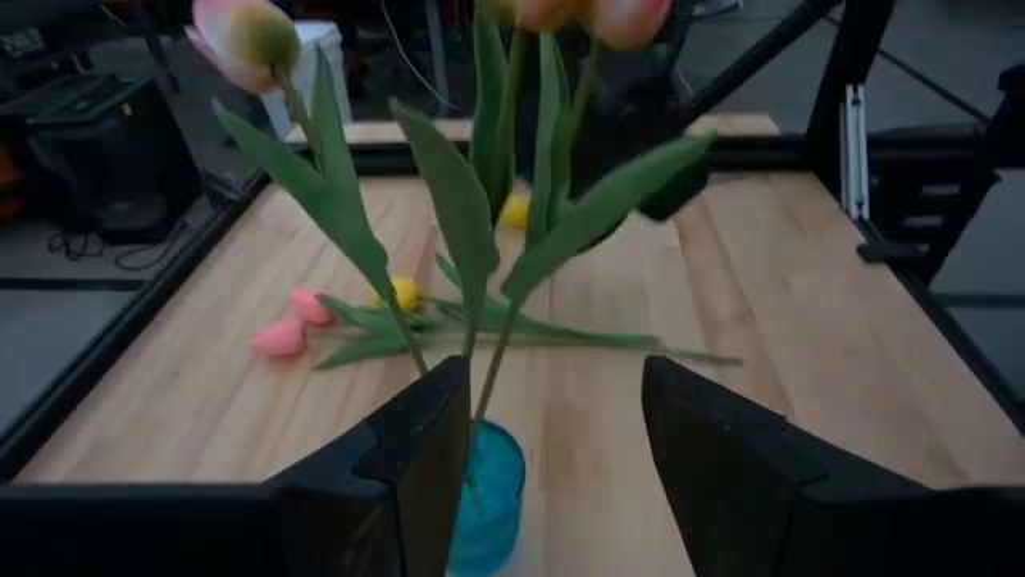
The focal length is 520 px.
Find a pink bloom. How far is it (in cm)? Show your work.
Position in the image: (311, 311)
Edges: (295, 289), (322, 325)
Size in the image = √((322 − 295)² + (325 − 289)²) = 45 px
True size ≈ 4.1 cm
Distance = focal length × true size / size in the image = 520 × 4.1 / 45 = 47.4 cm
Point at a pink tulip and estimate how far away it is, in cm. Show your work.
Position in the image: (279, 342)
Edges: (254, 348), (303, 332)
Size in the image = √((303 − 254)² + (348 − 332)²) = 52 px
True size ≈ 4.4 cm
Distance = focal length × true size / size in the image = 520 × 4.4 / 52 = 44.0 cm
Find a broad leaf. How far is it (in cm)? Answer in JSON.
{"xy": [635, 181], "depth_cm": 20.5}
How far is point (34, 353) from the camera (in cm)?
171.0
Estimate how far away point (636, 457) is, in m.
0.368
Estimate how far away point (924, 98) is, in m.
2.907
